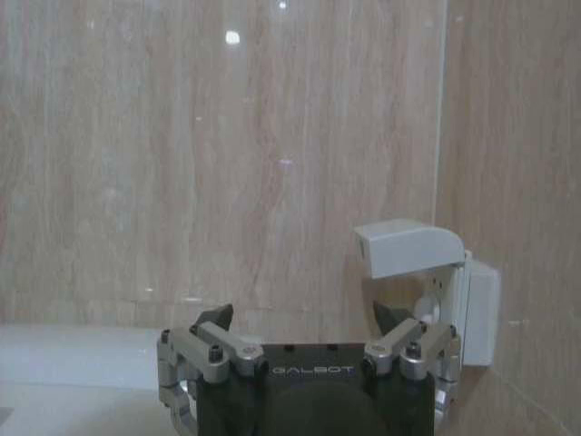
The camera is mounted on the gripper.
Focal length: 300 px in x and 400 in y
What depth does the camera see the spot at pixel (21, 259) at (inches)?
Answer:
17.3 inches
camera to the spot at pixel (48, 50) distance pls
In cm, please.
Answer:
43.2 centimetres
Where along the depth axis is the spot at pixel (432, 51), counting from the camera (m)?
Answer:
0.410 metres
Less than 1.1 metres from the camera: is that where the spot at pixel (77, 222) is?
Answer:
yes
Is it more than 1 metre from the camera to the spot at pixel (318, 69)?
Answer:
no
